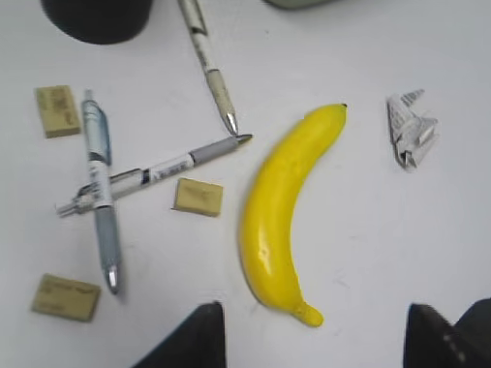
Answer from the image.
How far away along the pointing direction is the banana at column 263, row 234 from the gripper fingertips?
20.6 cm.

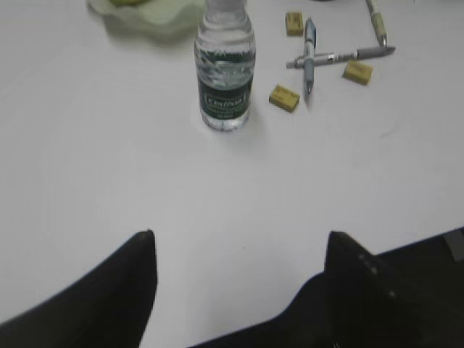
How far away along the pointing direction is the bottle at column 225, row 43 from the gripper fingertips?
22.3 cm.

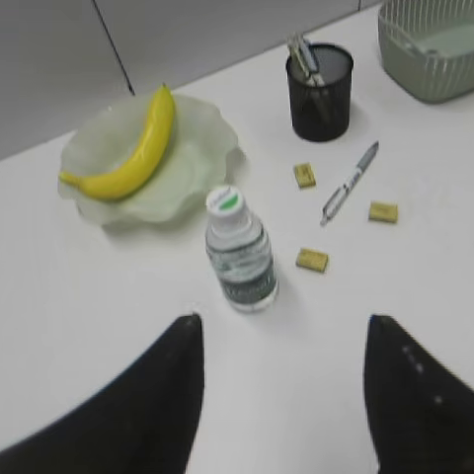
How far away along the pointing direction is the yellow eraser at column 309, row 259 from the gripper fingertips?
37.9 cm.

